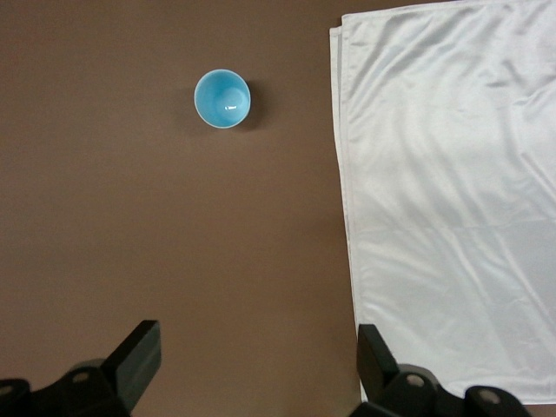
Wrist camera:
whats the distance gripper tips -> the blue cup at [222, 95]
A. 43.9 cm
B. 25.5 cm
A.
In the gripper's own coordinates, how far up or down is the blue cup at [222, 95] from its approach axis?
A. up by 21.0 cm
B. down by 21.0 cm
A.
